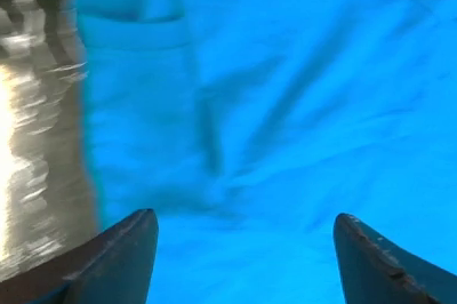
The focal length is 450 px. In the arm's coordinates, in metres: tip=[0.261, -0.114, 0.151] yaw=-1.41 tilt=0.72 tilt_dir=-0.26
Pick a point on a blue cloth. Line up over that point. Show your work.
Blue cloth: pixel (390, 57)
Where the gripper would land: (170, 150)
Gap right in the image ≈ 0.155 m
Gap up in the image ≈ 0.060 m
Image right, in the arm's axes = (cos(yaw), sin(yaw)) = (cos(-1.41), sin(-1.41)) = (0.160, -0.987)
Image up, in the arm's axes = (-sin(yaw), cos(yaw)) = (0.987, 0.160)
Move = gap right × image right + gap up × image up = 0.155 × (0.160, -0.987) + 0.060 × (0.987, 0.160) = (0.084, -0.143) m
Goal = tip + move = (0.261, -0.114) + (0.084, -0.143) = (0.345, -0.257) m
Distance to move = √(0.084² + (-0.143)²) = 0.166 m
Lined up before the move (within 0.02 m)? 0.166 ≥ 0.02, so no
